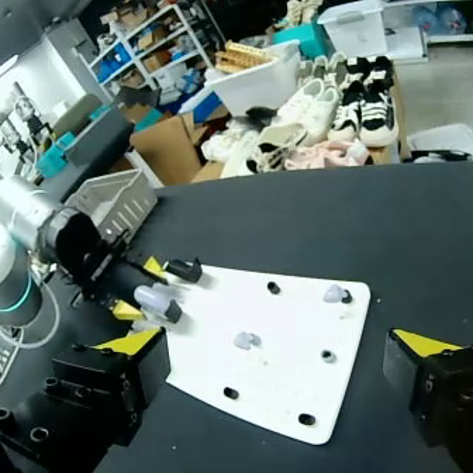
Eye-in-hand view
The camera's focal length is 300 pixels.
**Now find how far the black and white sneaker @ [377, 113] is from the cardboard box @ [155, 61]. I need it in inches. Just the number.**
145

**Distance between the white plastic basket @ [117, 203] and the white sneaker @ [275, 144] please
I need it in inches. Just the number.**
19

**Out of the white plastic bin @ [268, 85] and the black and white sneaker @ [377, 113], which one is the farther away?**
white plastic bin

